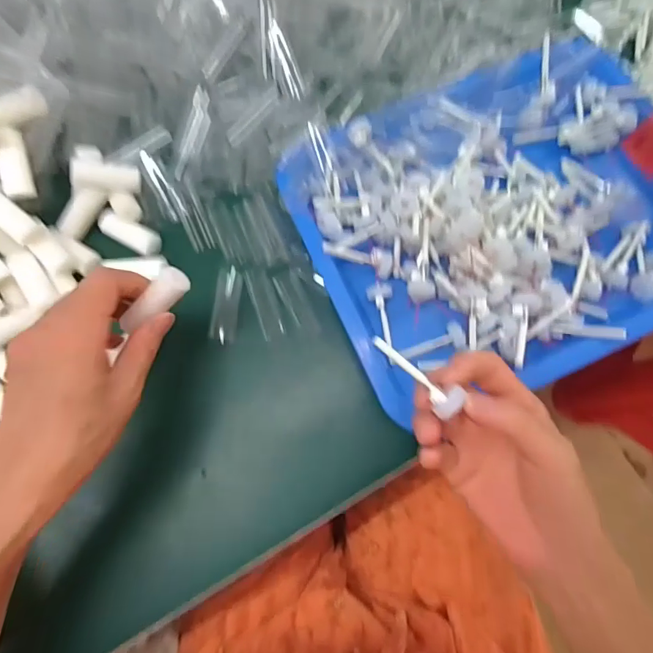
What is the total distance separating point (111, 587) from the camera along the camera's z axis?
366 millimetres

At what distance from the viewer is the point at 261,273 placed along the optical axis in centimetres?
37.2

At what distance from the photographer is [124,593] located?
1.215ft

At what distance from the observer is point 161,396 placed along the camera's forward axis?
365 mm

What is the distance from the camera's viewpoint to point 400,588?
49.7cm

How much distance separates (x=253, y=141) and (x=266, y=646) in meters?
0.451

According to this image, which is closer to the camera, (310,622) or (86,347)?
(86,347)

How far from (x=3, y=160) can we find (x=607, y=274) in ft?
1.571

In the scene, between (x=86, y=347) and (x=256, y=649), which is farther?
(x=256, y=649)

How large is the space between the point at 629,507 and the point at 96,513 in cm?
112.0

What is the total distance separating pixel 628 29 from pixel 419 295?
0.362 metres

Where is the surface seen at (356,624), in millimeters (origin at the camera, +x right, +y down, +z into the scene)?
(29, 279, 457)

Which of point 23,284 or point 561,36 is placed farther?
point 561,36

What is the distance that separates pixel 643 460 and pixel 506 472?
38.21 inches

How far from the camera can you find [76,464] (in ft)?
0.805

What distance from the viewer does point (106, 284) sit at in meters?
0.259

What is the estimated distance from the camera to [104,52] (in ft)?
1.186

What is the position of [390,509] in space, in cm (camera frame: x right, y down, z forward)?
(7.2, 20.0, 52.7)

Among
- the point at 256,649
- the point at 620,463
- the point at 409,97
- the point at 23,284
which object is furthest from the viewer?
the point at 620,463

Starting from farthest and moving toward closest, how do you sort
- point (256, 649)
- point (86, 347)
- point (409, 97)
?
1. point (256, 649)
2. point (409, 97)
3. point (86, 347)

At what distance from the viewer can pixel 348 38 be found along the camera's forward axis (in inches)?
15.53

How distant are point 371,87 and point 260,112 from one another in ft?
0.355

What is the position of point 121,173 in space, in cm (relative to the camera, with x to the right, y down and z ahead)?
(-17.7, -13.4, 37.9)
